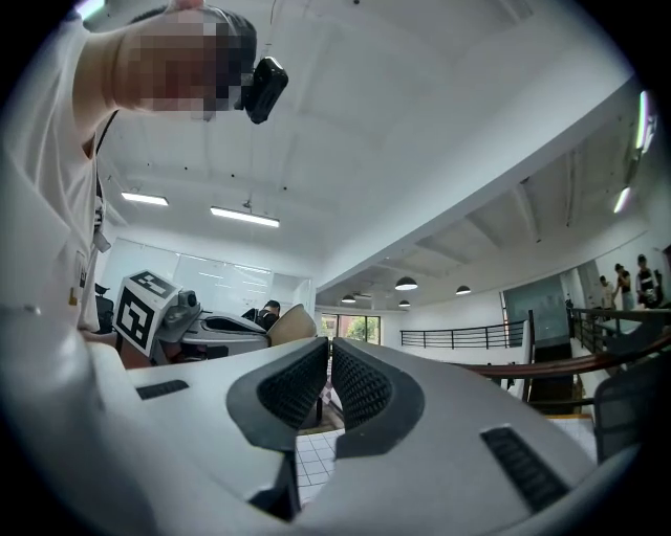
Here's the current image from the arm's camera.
The z-distance from the camera to pixel column 429, row 240 is 3.80 metres.
Along the camera's viewing axis, pixel column 302, row 205 is 3.13 metres out.
Between pixel column 454, row 195 and pixel column 359, row 163, the more distant from the lens is pixel column 359, row 163.
The distance between the camera and pixel column 410, row 285 comes out to 3.09 metres.
Pixel column 458, row 225 appears at a camera distance of 3.20 metres.
The camera depth at pixel column 271, row 161 is 2.27 metres.
A straight line from pixel column 454, row 195 to pixel column 271, row 161 would be 2.61 metres long.
